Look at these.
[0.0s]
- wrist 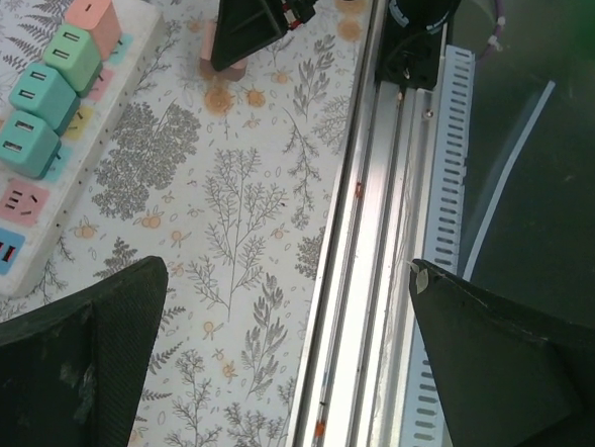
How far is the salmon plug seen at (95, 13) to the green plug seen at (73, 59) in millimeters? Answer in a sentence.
From the salmon plug seen at (95, 13) to the green plug seen at (73, 59) it is 49 millimetres.
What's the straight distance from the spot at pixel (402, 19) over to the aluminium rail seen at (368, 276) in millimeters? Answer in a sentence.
As the crow flies, the spot at pixel (402, 19) to the aluminium rail seen at (368, 276) is 291 millimetres.
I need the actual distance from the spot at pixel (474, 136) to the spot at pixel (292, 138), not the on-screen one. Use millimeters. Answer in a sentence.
The estimated distance from the spot at pixel (292, 138) to the spot at pixel (474, 136) is 208 millimetres.
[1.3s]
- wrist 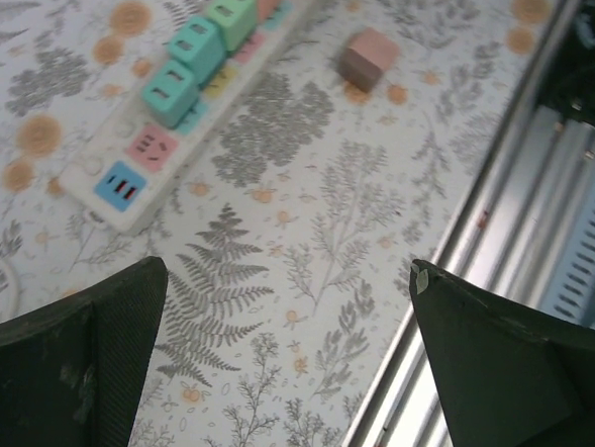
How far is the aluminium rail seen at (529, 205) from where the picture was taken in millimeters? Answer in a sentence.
In this image, the depth of the aluminium rail seen at (529, 205) is roughly 379 millimetres.
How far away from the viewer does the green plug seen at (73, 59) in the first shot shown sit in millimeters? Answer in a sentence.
The distance from the camera to the green plug seen at (73, 59) in the first shot shown comes out to 308 millimetres.
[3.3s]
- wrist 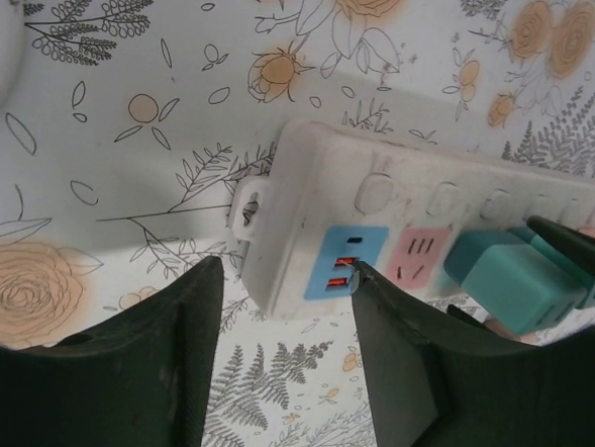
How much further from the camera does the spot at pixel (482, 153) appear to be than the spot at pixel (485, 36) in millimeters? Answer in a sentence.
The spot at pixel (482, 153) is more remote from the camera than the spot at pixel (485, 36) by 41 millimetres.
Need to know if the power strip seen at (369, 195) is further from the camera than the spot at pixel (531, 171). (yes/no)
No
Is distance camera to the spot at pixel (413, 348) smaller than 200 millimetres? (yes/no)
Yes
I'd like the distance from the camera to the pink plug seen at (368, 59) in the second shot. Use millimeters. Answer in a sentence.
The pink plug seen at (368, 59) in the second shot is at a depth of 362 millimetres.
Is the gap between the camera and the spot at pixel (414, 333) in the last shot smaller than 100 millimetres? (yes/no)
Yes
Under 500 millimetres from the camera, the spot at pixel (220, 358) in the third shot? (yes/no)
Yes
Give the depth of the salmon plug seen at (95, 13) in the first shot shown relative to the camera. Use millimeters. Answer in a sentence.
The estimated depth of the salmon plug seen at (95, 13) in the first shot shown from the camera is 324 millimetres.
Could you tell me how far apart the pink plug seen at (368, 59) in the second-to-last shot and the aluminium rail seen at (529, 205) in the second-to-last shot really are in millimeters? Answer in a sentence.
The actual distance between the pink plug seen at (368, 59) in the second-to-last shot and the aluminium rail seen at (529, 205) in the second-to-last shot is close to 205 millimetres.
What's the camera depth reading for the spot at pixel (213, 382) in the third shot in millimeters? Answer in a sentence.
Along the camera's viewing axis, the spot at pixel (213, 382) in the third shot is 202 millimetres out.
